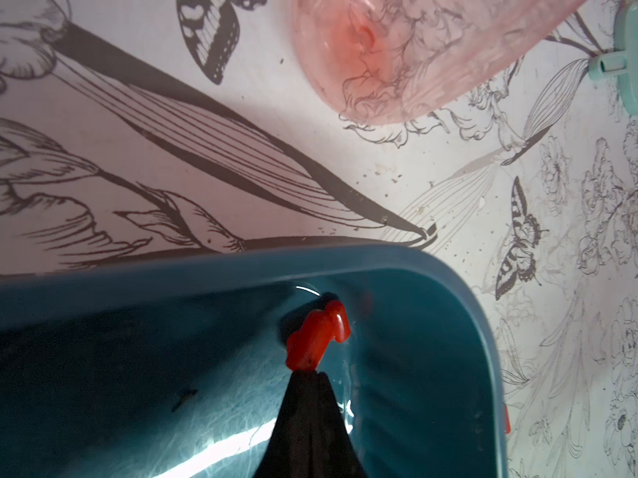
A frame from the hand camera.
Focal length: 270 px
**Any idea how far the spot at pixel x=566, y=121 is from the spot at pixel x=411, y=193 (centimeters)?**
Just about 20.2cm.

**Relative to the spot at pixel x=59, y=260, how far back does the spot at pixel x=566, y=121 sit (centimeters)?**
16.1cm, approximately.

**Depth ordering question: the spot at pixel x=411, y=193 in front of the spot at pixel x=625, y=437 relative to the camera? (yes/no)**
Yes

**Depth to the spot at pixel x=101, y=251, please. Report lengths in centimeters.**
I'd estimate 8.5cm.

